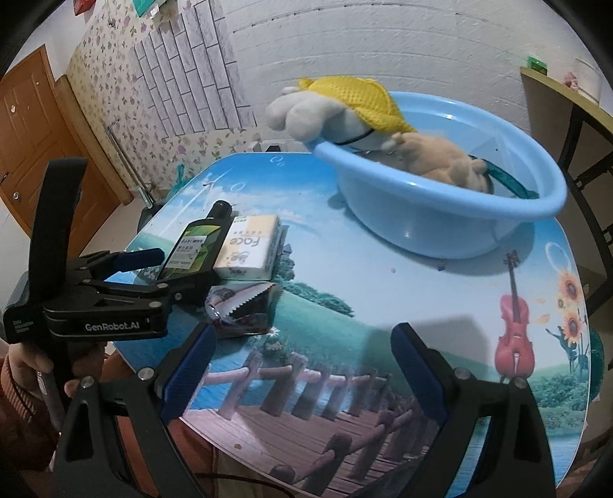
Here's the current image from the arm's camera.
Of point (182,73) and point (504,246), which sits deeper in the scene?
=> point (182,73)
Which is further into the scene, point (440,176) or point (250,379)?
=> point (250,379)
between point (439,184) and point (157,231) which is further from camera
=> point (157,231)
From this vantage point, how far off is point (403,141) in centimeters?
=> 11.4
